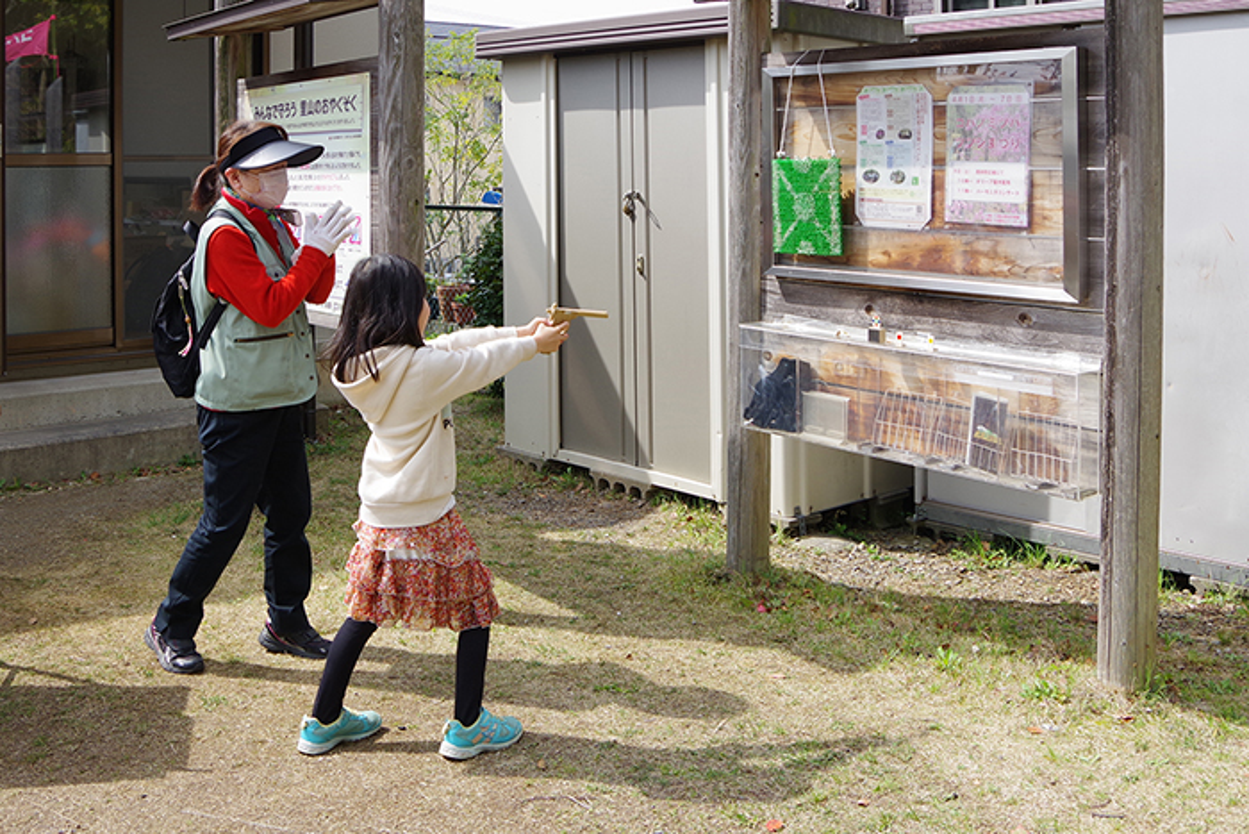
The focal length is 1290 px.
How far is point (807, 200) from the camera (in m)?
4.85
